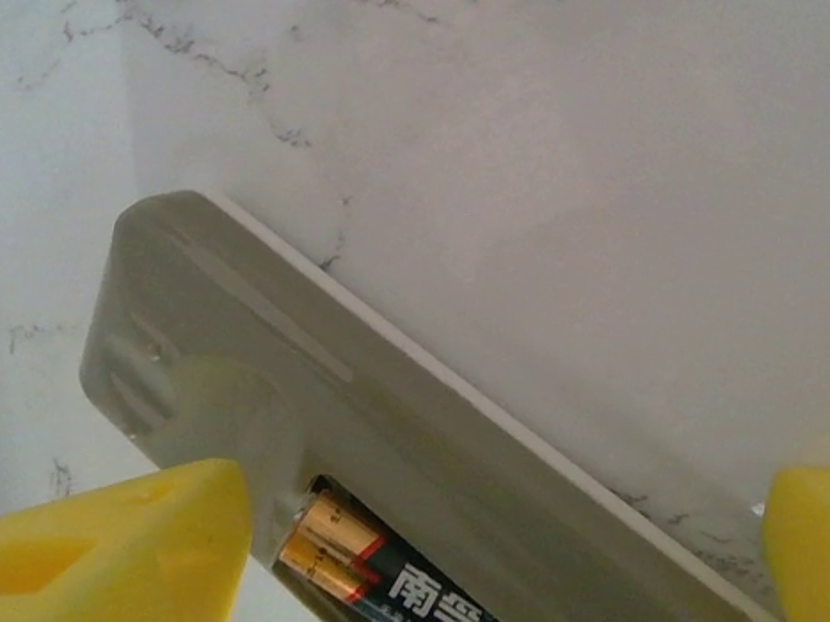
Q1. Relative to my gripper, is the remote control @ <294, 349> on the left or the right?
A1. left

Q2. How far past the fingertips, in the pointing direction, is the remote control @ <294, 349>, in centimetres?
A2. 1.5

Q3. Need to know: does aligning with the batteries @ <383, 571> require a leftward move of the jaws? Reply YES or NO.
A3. YES.

